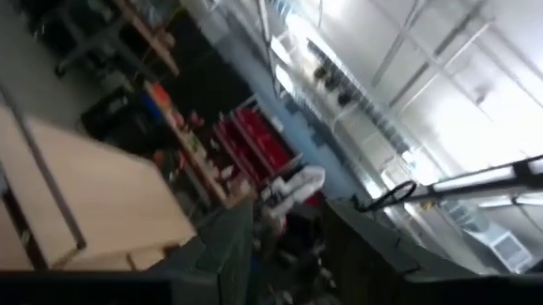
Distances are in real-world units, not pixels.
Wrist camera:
### Work out how far the spot at 400,65 is from the spot at 197,218. Answer in a sentence.
The straight-line distance between the spot at 400,65 and the spot at 197,218 is 2.93 metres.

### Am I right that the spot at 83,130 is closer to the camera than the spot at 400,65, or not?
Yes.

### nearer the camera? the spot at 302,279 or the spot at 61,80
Answer in a sentence.
In the comparison between the spot at 302,279 and the spot at 61,80, the closer to the camera is the spot at 302,279.

### Let me know the depth of the spot at 134,76. Answer in a sentence.
The spot at 134,76 appears at a camera distance of 3.74 metres.

### Quick check: how far is the spot at 302,279 from the spot at 61,80? Answer in a sentence.
The distance separating the spot at 302,279 and the spot at 61,80 is roughly 3.56 metres.

